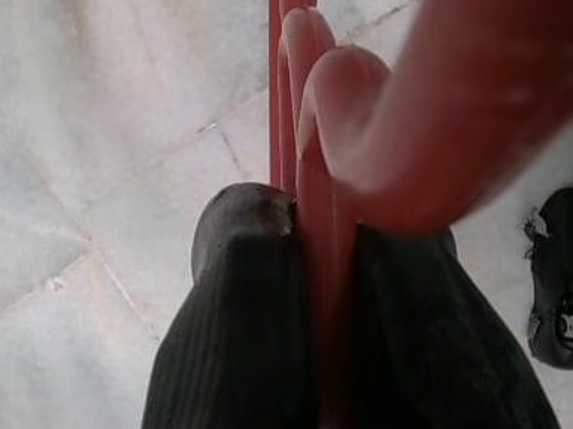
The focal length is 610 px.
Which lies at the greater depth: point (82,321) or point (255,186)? Point (82,321).
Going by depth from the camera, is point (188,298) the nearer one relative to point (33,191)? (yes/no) Yes.
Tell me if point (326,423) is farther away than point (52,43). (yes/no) No.
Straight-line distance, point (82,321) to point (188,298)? 0.677 m.
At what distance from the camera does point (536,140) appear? 0.092 m.
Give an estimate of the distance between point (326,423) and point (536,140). 0.052 m.
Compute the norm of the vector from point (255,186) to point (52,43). 0.618 m.
